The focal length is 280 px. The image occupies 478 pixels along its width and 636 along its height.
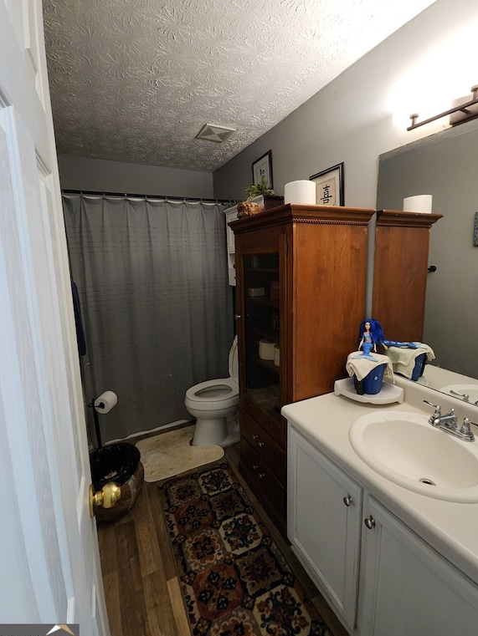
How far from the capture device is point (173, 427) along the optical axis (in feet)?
8.43

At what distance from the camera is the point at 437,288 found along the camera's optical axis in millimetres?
1134

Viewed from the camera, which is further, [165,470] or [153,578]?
[165,470]

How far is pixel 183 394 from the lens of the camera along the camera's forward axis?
261cm

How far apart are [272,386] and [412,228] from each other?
3.44 ft

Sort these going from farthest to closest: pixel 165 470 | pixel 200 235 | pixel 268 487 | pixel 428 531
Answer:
pixel 200 235, pixel 165 470, pixel 268 487, pixel 428 531

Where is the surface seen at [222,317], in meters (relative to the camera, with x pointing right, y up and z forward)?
(-0.16, 0.02, 2.70)

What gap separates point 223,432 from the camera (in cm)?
230

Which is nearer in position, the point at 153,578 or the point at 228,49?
the point at 228,49

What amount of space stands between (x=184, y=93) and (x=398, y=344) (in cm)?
171

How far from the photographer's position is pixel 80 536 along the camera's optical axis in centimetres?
55

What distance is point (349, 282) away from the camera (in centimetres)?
135

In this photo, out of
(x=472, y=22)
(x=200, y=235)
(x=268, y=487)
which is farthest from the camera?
(x=200, y=235)

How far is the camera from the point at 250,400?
5.80 feet

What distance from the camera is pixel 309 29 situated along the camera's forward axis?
1.05 m

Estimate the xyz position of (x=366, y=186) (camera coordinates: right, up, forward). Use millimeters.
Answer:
(640, 666, 1359)

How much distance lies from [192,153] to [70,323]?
2.13 meters

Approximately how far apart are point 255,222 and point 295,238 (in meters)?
0.31

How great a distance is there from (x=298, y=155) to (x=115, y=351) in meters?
2.00

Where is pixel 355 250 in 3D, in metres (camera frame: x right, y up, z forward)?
(0.57, 0.33, 1.33)

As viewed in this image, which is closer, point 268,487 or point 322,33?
point 322,33

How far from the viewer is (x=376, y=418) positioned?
1133mm

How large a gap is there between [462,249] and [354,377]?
66 cm
